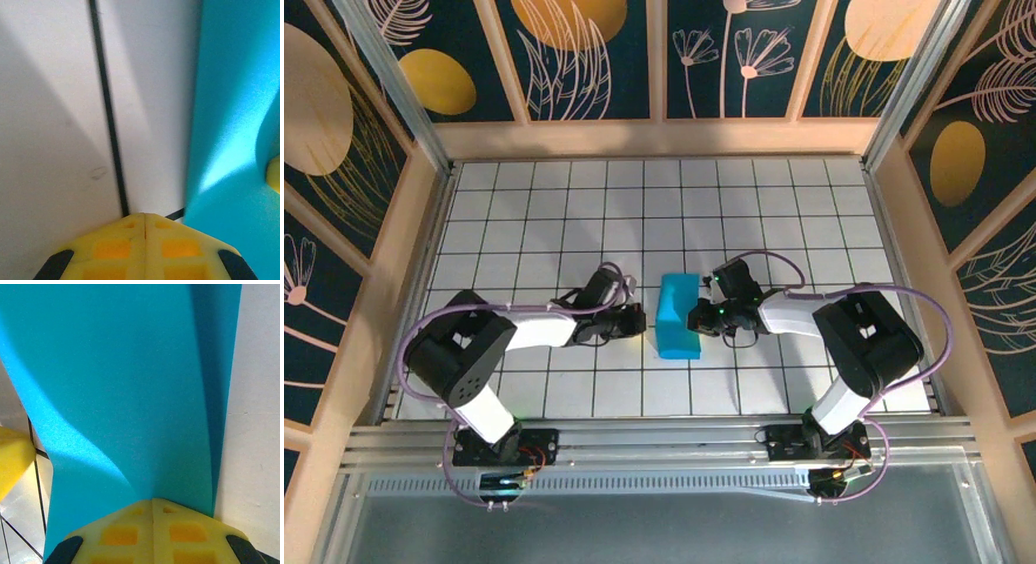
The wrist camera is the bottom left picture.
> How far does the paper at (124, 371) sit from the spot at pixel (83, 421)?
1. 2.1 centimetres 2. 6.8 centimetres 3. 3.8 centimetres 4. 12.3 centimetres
3
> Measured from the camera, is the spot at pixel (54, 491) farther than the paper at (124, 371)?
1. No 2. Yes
2
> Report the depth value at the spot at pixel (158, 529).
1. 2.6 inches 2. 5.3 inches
1
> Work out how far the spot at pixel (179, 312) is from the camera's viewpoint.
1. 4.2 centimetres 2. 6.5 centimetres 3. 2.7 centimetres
2
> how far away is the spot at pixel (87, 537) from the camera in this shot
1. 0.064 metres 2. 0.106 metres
1
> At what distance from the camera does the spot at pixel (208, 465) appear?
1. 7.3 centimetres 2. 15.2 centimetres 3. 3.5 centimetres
1
